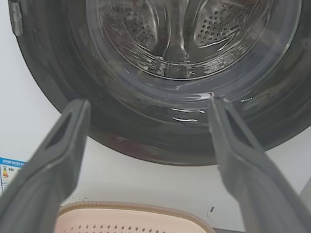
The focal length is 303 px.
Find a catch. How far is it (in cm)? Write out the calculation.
Location: (15, 17)
Edges: (14, 2), (18, 36)
Apparent size = √((18 - 14)² + (36 - 2)²) = 34 px
Actual size ≈ 4.5 cm
Depth = focal length · actual size / apparent size = 303 · 4.5 / 34 = 40.1 cm
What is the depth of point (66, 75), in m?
0.450
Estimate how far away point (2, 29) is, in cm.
44.8
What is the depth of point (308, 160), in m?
0.557
